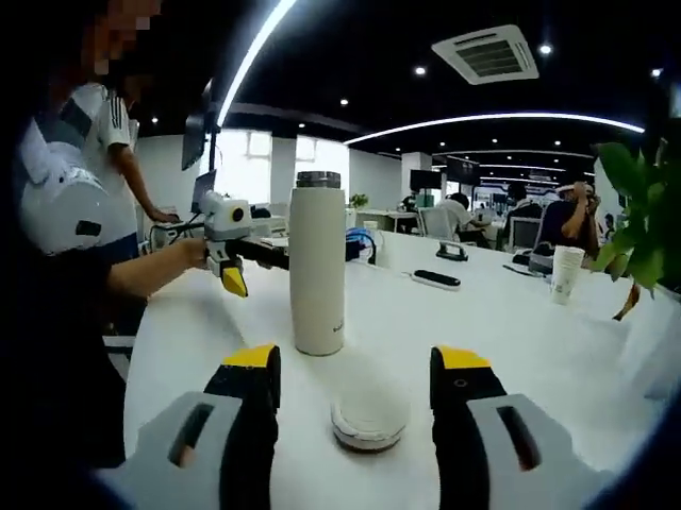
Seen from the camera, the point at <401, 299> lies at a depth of 1.4 feet.
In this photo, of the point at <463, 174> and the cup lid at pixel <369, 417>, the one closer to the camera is the cup lid at pixel <369, 417>.
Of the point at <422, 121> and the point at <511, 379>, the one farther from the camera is the point at <422, 121>.
